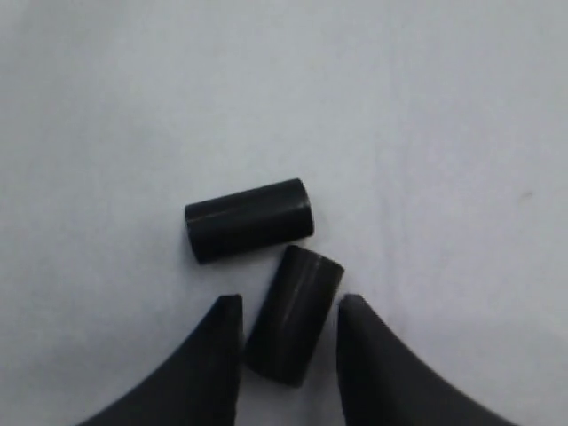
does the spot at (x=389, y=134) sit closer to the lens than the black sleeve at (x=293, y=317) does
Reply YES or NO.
NO.

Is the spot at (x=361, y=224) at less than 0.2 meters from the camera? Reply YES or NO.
YES.

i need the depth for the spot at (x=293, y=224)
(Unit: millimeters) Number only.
124

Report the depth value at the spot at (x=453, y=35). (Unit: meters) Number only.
0.156

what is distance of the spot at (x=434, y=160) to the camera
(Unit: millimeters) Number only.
148

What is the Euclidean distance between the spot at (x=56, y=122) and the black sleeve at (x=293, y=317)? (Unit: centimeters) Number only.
9.4

